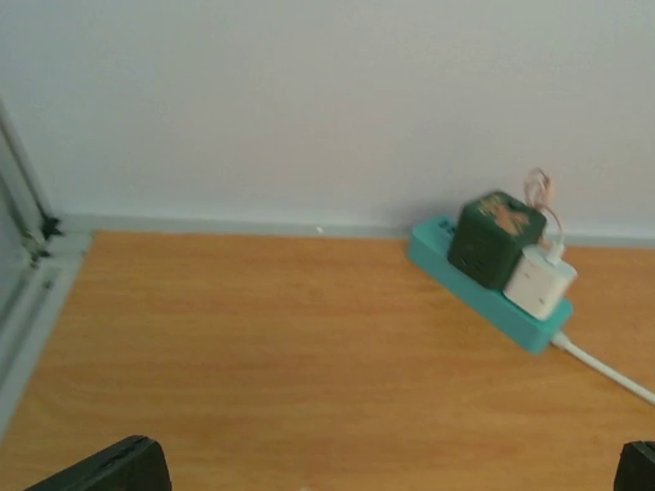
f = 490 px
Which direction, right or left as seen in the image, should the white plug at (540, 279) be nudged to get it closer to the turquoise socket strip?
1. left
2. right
1. left
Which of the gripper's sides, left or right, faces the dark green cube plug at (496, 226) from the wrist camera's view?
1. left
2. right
2. right
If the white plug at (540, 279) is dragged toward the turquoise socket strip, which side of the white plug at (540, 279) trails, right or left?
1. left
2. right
2. right
